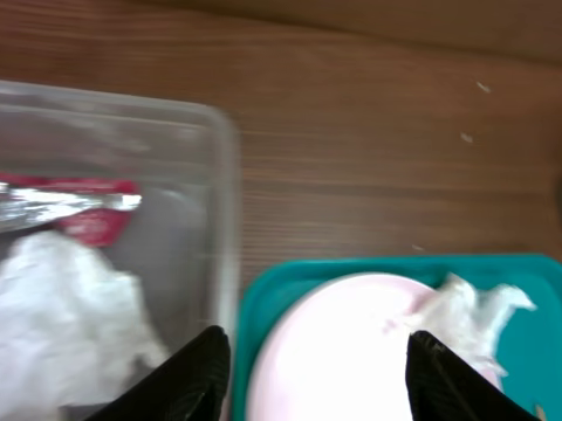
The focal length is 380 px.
Are the camera and the spot at 315,102 more than 0.7 m apart? Write 1 for yes and 0 for no.
=> 0
How far does the camera sit from the spot at 526,50?
=> Approximately 0.380 m.
Please tell me the depth of the spot at 2,67 as seen from the camera.
=> Approximately 0.321 m.
I'm trying to figure out how much farther back the spot at 369,161 is than the spot at 320,375. Any idea?
=> Approximately 0.063 m.
Distance, the spot at 2,67 to the spot at 90,398?
=> Approximately 0.262 m.
Work out how far the spot at 141,166 is from the camera's viewpoint.
=> Approximately 0.283 m.
distance the spot at 315,102 and the spot at 369,161
=> Approximately 0.074 m.
I want to know how far the spot at 90,398 is from the camera.
=> Approximately 0.245 m.
